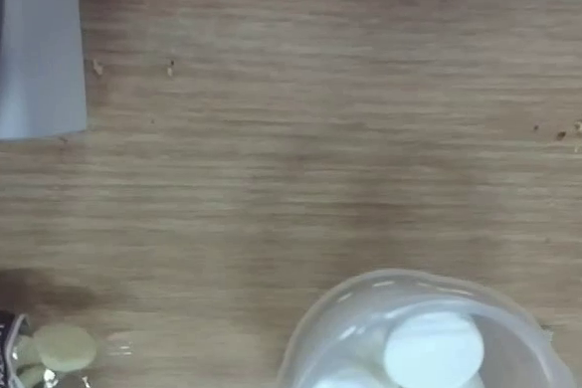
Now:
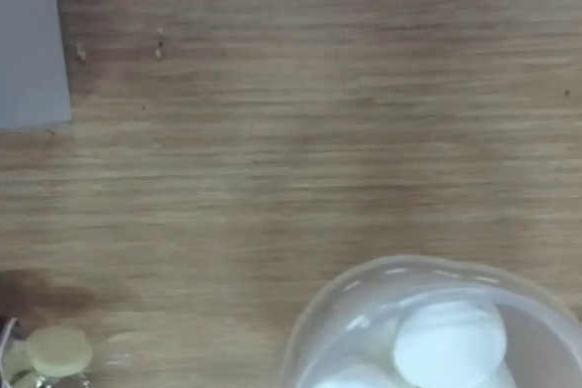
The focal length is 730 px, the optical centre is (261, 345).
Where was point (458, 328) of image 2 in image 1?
[442, 337]
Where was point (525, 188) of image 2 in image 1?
[496, 211]
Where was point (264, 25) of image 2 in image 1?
[268, 52]
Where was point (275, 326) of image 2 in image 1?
[266, 330]
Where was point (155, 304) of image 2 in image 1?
[154, 306]
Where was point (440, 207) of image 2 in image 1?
[420, 225]
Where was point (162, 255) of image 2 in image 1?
[163, 259]
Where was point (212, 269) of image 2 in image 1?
[209, 274]
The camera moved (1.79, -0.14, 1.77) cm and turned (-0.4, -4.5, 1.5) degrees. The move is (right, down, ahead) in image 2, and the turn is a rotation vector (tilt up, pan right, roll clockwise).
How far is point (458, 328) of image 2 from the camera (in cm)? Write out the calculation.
Same point in image 1: (442, 337)
Lens distortion: small
With the camera's turn undone = (442, 337) rotated by (0.4, 4.5, -1.5) degrees = (504, 326)
Parallax in x = 504 - 458 = 46 px
Pixels from centre = 504 - 261 = 243 px
Depth = (focal length · move right - pixels from centre · move ahead) / parallax = (730 · 1.79 - 243 · 1.77) / 46 = (1306.7 - 430.11) / 46 = 876.59 / 46 = 19.1 cm
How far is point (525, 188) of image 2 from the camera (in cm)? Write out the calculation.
Same point in image 1: (496, 211)
Lens distortion: small
With the camera's turn undone = (496, 211) rotated by (0.4, 4.5, -1.5) degrees = (558, 195)
Parallax in x = 558 - 525 = 33 px
Pixels from centre = 558 - 261 = 297 px
Depth = (focal length · move right - pixels from centre · move ahead) / parallax = (730 · 1.79 - 297 · 1.77) / 33 = (1306.7 - 525.69) / 33 = 781.01 / 33 = 23.7 cm
